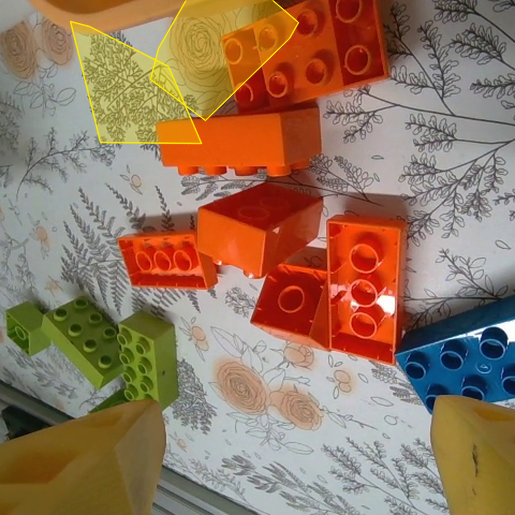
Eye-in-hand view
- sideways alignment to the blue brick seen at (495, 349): 0.07m right
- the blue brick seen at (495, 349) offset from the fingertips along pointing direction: 0.05m
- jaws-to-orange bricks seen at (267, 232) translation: 0.01m left, 0.02m up, 0.07m forward
